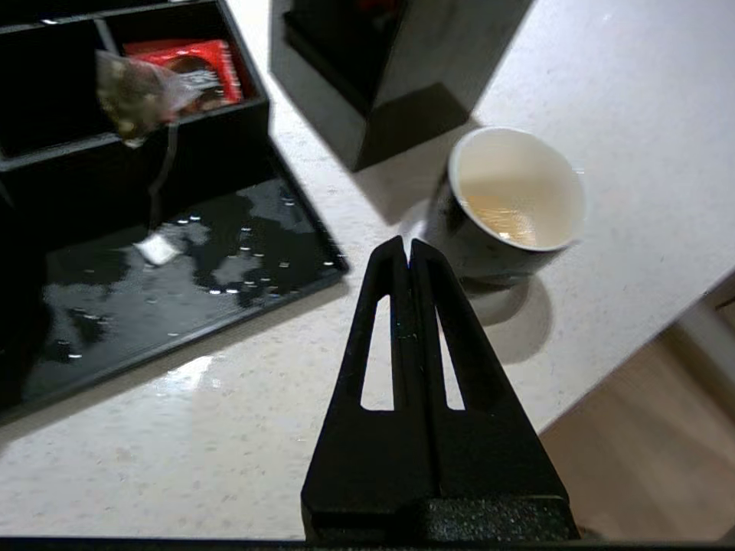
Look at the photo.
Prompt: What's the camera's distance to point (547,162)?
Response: 0.328 metres

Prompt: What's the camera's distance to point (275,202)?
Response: 0.363 metres

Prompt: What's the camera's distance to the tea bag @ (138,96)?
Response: 0.284 metres

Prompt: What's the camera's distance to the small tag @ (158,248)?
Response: 0.327 metres

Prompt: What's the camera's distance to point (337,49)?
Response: 0.333 metres

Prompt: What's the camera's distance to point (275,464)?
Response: 0.291 metres

